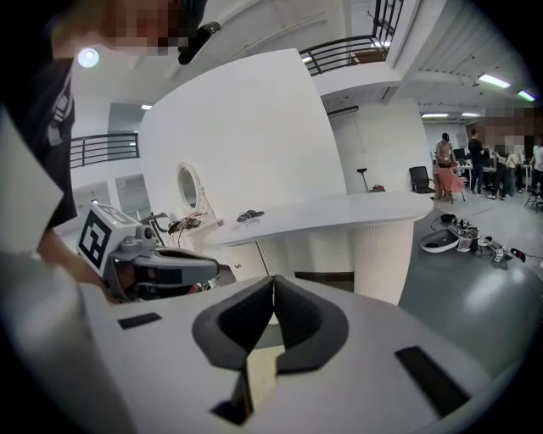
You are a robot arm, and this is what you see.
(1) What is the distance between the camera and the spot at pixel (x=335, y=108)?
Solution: About 2123 mm
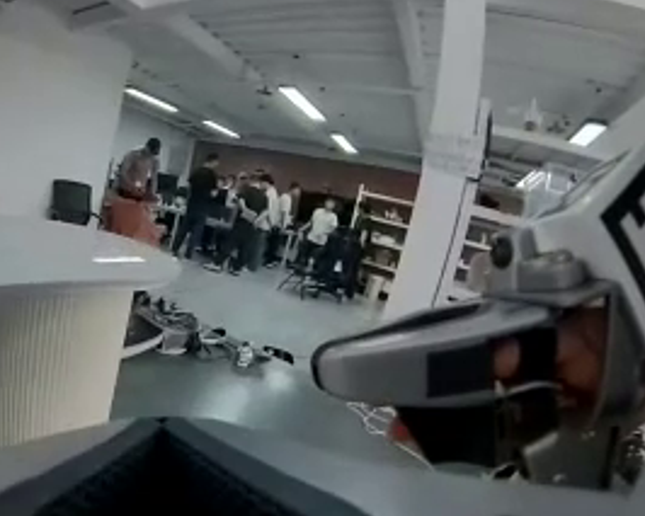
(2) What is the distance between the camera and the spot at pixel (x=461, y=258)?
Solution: About 2023 mm
